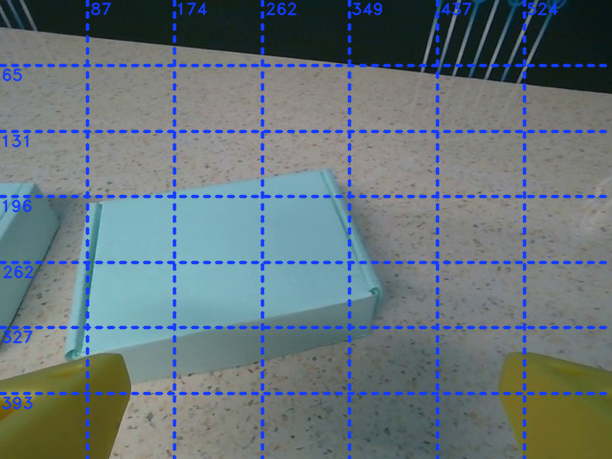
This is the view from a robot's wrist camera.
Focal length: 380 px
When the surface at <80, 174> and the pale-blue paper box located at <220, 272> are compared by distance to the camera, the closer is the pale-blue paper box located at <220, 272>.
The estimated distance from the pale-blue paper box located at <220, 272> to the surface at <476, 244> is 18.3 cm.
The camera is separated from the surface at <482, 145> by 34.8 cm.
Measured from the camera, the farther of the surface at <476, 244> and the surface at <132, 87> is the surface at <132, 87>.
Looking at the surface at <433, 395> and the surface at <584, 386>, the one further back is the surface at <433, 395>.
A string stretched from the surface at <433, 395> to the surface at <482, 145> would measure 24.6 cm.
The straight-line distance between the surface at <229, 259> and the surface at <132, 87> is 29.9 cm.
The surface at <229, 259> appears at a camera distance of 20.3 cm.
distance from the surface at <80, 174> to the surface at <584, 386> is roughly 34.6 cm
